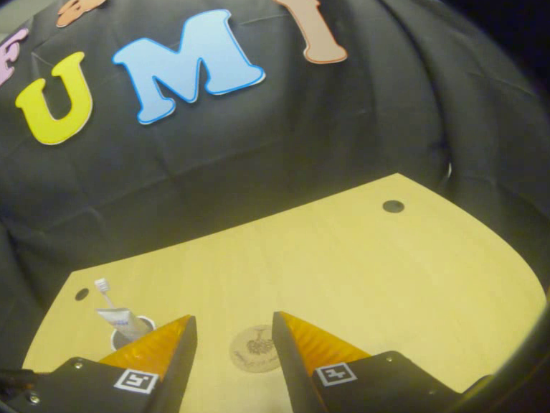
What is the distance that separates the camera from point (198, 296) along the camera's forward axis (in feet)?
1.314

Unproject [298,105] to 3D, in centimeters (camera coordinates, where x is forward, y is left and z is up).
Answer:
(55.0, -7.3, 28.6)

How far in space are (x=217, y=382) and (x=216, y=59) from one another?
71.0 cm

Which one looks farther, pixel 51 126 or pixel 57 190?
pixel 57 190

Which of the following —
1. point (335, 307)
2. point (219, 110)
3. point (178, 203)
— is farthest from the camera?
point (178, 203)

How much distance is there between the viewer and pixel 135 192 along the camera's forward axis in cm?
58.6

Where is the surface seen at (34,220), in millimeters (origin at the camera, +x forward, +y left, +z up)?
(543, 899, -25)

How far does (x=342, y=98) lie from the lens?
583 millimetres

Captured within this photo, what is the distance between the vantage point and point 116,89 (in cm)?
45.5

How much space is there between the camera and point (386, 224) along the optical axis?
0.465 metres

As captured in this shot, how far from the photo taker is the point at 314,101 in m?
0.558

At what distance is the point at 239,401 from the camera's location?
18.9 centimetres

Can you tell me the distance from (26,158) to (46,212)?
25.2cm

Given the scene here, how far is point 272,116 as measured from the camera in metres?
0.547

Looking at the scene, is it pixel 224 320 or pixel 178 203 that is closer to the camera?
pixel 224 320

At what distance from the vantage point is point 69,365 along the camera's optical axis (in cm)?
4.3

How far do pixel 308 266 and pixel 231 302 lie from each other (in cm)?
15.5

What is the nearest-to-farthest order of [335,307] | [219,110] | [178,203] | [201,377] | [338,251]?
[201,377], [335,307], [338,251], [219,110], [178,203]

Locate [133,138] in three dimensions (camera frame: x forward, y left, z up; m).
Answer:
(0.530, 0.364, 0.223)

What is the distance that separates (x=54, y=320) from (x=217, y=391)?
0.587 metres

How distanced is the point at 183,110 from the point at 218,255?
416 mm

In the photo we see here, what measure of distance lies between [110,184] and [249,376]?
654 mm
